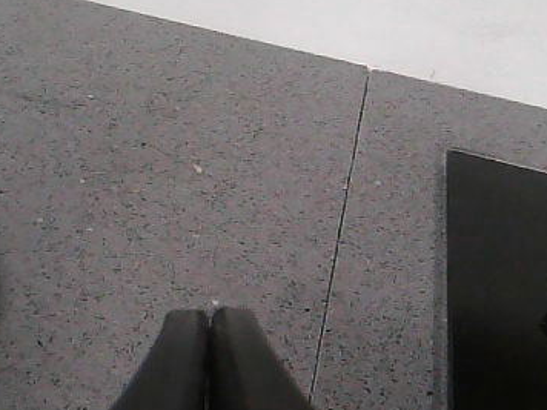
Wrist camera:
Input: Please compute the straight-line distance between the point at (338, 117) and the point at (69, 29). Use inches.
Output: 8.6 in
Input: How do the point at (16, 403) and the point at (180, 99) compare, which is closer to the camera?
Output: the point at (16, 403)
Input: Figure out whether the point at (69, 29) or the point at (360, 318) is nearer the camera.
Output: the point at (360, 318)
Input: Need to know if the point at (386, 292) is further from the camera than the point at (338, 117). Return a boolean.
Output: false
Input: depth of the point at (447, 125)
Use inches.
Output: 22.0 in
